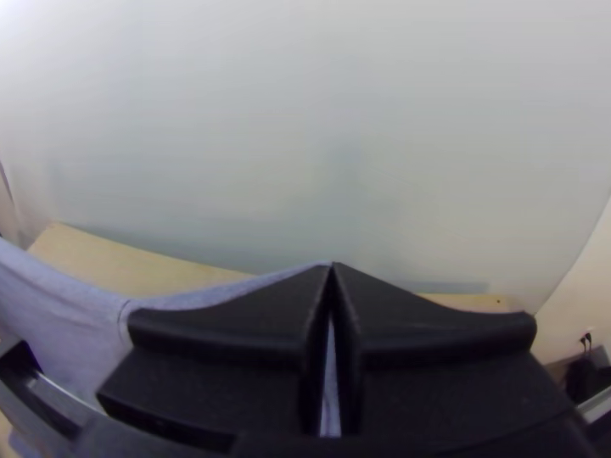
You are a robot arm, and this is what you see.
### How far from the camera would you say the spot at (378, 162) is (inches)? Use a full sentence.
The spot at (378, 162) sits 17.1 inches from the camera.

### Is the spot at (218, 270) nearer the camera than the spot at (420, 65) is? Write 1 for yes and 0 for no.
0

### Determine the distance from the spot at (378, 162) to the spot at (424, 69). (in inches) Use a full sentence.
The segment joining the spot at (378, 162) and the spot at (424, 69) has a length of 6.4 inches.

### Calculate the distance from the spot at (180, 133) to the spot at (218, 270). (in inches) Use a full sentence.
The estimated distance from the spot at (218, 270) to the spot at (180, 133) is 10.8 inches.

